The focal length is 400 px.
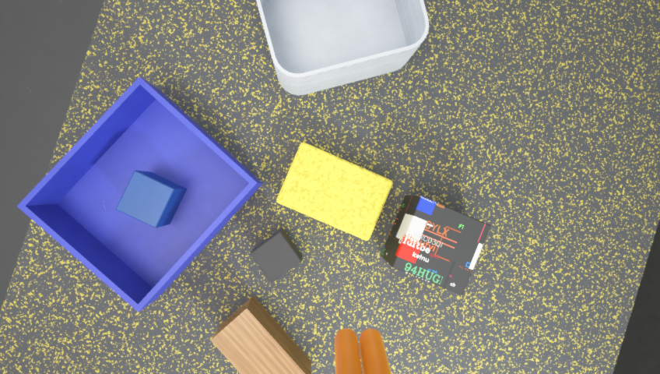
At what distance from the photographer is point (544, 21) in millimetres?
459

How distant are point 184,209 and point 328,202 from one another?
15.9 centimetres

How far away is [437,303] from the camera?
0.451 m

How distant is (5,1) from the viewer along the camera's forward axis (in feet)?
3.664

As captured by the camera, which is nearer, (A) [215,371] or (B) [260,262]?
(B) [260,262]

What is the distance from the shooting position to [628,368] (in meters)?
0.593

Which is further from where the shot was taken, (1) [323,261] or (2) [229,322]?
(1) [323,261]

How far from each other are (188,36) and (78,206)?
0.719ft

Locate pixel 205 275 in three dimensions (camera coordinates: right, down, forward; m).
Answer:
(-0.137, 0.097, 0.437)

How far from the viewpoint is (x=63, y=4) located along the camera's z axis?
3.693 feet

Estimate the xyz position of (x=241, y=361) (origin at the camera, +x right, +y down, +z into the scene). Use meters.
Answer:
(-0.088, 0.173, 0.393)

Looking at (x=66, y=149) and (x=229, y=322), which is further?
(x=66, y=149)

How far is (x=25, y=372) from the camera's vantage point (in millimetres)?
426

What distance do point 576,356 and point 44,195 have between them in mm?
602

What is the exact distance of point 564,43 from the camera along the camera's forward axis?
0.460 meters

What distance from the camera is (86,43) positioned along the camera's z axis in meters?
1.129

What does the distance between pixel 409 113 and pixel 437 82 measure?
0.047 meters
